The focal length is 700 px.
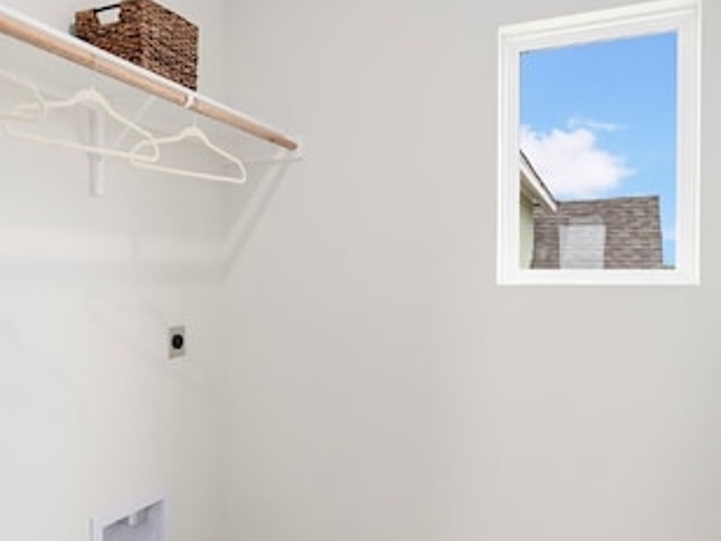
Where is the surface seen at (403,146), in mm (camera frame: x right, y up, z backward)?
(145, 480, -2792)

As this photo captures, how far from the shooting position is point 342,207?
2.87 m

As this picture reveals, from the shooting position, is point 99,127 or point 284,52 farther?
point 284,52

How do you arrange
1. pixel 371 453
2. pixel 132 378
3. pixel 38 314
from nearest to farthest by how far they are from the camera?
pixel 38 314
pixel 132 378
pixel 371 453

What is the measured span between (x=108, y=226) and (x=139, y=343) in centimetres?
46

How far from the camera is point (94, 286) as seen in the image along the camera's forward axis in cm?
220

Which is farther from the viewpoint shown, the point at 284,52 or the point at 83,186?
the point at 284,52

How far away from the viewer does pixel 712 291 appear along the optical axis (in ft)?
8.16

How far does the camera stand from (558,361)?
263 centimetres

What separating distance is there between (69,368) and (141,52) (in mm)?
1003

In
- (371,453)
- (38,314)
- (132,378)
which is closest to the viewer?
(38,314)

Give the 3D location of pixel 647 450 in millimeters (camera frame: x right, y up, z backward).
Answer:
(930, -607, -2534)

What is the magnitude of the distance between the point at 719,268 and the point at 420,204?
988 millimetres

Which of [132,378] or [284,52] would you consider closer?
[132,378]

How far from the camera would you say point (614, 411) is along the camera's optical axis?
8.44 ft

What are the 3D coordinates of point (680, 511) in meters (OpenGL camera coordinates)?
(1.02, -0.80, -2.50)

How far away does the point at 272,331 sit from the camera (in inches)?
117

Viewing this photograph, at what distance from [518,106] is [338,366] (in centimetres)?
122

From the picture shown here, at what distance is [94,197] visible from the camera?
2.19 m

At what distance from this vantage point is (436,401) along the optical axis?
2748 mm

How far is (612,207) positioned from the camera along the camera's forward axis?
8.85ft

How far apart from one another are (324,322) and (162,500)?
3.14ft

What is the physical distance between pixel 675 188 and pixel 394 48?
1.12m
